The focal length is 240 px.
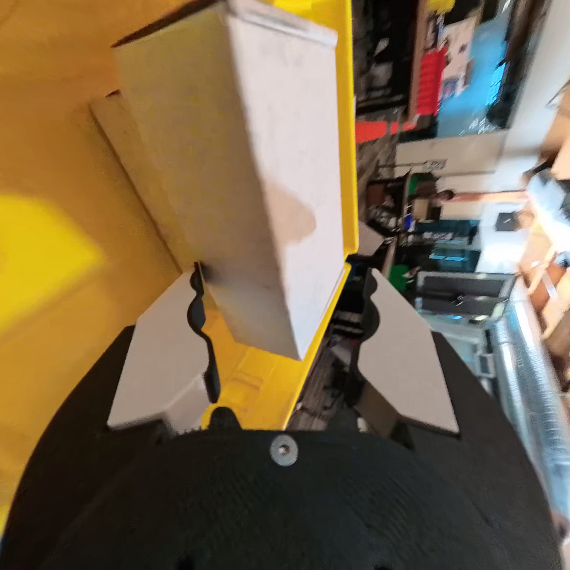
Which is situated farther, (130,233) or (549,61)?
(549,61)

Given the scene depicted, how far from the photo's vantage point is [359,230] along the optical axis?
2.559 metres

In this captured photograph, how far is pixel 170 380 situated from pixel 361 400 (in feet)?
0.185

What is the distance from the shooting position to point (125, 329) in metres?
0.085

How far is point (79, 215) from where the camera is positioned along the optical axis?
0.129 meters

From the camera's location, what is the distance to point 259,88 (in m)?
0.081

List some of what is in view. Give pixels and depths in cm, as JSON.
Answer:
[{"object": "shut white mailer box", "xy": [246, 155], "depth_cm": 8.7}, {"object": "yellow bin", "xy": [45, 155], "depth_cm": 11.4}]

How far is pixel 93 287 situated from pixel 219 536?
0.487 ft

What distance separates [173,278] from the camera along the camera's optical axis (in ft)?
0.612

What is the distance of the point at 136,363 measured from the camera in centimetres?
7.2

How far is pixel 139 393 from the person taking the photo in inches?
2.54

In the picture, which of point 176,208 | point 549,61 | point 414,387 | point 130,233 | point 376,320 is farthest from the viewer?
point 549,61

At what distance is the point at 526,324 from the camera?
14.600 ft

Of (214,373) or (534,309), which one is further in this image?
(534,309)

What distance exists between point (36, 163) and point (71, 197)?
1.8 centimetres

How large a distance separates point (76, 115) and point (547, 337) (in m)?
6.514

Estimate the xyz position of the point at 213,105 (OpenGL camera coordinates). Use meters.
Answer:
(-0.024, 0.060, -0.080)

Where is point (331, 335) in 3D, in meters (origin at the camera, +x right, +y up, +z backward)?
(0.636, -0.693, -3.274)
